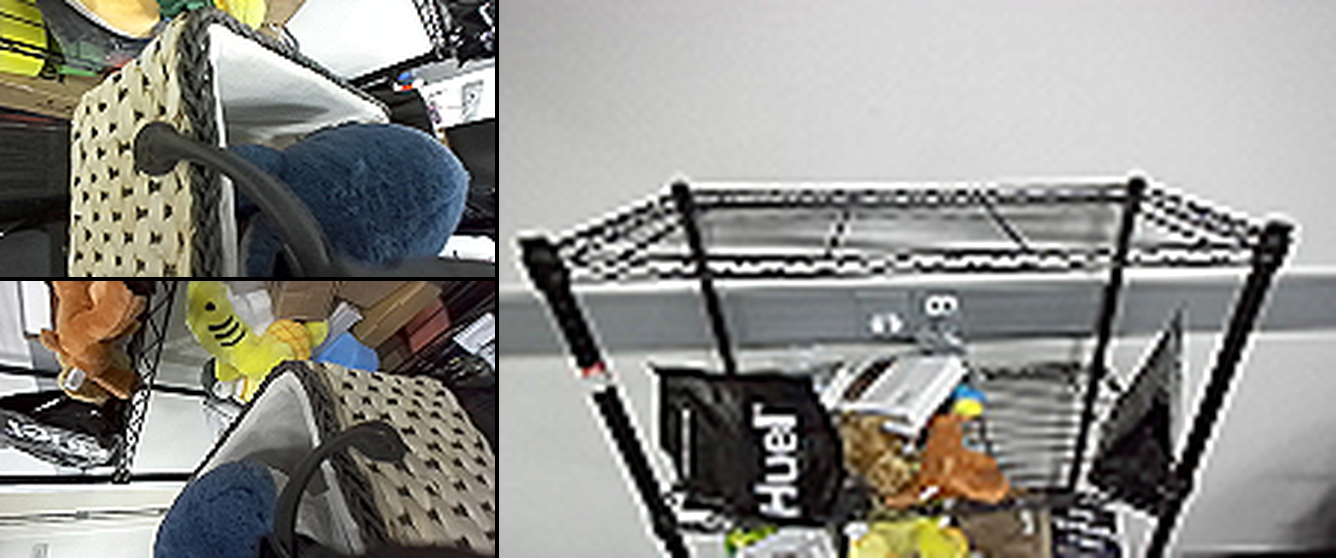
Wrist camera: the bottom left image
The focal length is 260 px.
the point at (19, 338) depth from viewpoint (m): 0.68
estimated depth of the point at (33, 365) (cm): 76
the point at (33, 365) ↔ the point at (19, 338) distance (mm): 94
